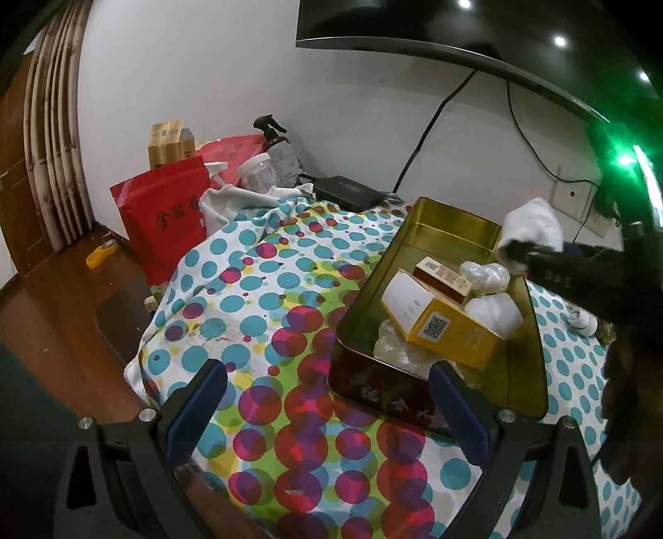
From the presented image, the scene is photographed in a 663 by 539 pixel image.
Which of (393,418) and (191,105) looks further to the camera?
(191,105)

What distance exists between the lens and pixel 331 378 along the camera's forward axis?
0.165m

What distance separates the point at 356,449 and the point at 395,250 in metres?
0.219

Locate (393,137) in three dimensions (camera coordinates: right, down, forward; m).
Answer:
(0.125, -0.284, 0.412)

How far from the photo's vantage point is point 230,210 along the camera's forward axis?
0.375m

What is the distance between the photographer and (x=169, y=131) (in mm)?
324

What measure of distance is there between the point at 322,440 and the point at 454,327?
112 mm

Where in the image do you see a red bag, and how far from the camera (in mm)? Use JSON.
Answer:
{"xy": [165, 219], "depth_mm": 294}

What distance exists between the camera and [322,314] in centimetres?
23.3

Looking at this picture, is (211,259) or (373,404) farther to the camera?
(211,259)

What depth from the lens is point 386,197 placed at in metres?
0.473

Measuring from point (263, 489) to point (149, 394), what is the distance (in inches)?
4.90

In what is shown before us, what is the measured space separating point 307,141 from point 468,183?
0.344 metres

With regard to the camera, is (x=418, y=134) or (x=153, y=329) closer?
(x=153, y=329)

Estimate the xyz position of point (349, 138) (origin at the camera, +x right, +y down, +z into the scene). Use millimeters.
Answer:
(44, -297, 450)

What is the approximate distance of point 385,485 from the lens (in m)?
0.118

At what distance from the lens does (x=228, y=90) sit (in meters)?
0.470

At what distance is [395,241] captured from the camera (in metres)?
0.252
